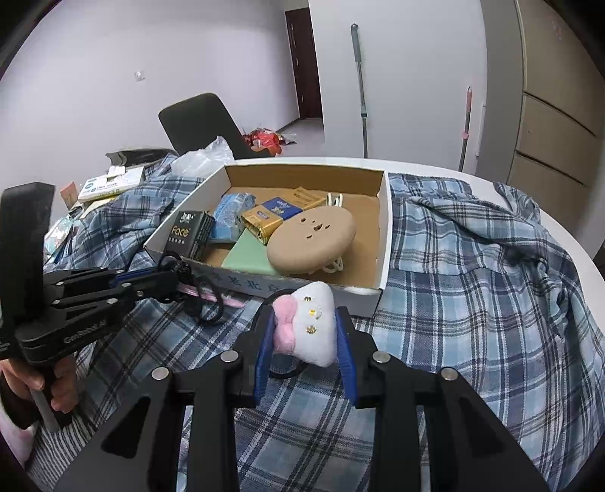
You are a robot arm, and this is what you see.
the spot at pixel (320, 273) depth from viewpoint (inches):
8.2
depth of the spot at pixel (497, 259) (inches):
7.2
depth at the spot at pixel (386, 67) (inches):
33.6
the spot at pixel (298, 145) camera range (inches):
105.5
